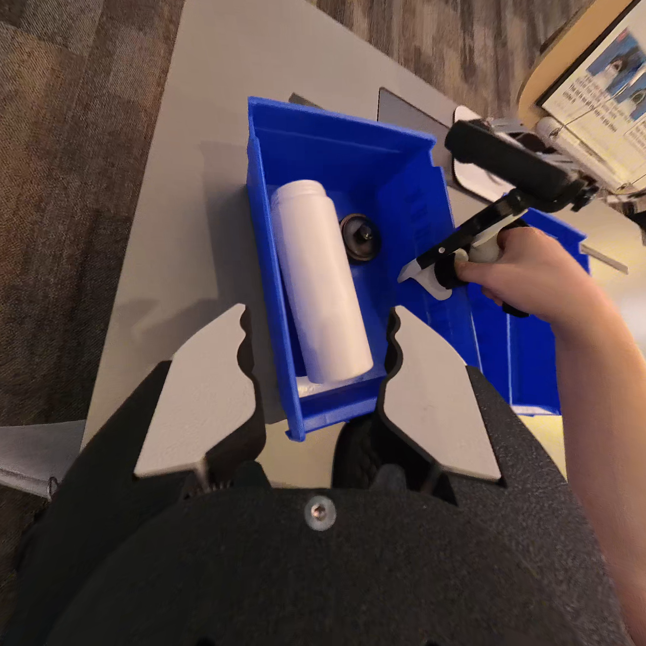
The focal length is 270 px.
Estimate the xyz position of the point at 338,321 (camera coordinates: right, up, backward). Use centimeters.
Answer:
(1.6, 0.1, -27.0)

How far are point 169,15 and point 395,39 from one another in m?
1.210

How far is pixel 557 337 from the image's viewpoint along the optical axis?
0.249 metres

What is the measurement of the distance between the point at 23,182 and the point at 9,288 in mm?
317

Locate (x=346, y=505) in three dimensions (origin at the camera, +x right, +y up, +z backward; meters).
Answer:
(0.004, -0.034, -0.051)

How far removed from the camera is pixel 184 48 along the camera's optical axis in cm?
30.5

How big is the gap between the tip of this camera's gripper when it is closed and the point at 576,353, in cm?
24.0

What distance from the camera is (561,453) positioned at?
51.5 centimetres

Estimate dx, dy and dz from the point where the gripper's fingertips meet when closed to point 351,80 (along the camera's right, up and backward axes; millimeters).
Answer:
(43, 355, -261)

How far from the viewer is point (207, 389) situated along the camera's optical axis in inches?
3.11

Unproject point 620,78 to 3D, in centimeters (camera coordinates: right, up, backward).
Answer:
(35.2, 28.9, -32.1)

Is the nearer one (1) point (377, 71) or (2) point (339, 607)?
(2) point (339, 607)

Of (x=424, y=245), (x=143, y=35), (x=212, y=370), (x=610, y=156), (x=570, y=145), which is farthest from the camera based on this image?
(x=143, y=35)

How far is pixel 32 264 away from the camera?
2.561 ft

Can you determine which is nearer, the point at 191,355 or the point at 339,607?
the point at 339,607

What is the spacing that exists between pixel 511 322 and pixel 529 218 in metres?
0.187

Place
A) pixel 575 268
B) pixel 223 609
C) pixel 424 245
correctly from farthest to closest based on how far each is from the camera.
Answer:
pixel 424 245 > pixel 575 268 > pixel 223 609

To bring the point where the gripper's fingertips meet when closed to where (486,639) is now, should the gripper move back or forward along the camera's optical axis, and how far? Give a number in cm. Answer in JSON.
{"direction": "back", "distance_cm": 10.7}

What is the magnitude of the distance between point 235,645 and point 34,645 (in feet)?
0.095

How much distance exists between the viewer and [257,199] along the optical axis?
241 millimetres

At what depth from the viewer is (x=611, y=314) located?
8.66 inches

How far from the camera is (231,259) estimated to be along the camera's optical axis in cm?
30.0

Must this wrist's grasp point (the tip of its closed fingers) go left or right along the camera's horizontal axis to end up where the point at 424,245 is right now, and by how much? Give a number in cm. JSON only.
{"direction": "right", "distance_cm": 12.6}

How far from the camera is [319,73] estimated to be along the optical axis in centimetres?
38.2

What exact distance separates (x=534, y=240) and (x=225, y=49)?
408mm

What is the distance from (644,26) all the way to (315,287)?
0.440 m

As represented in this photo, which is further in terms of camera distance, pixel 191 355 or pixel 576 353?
pixel 576 353
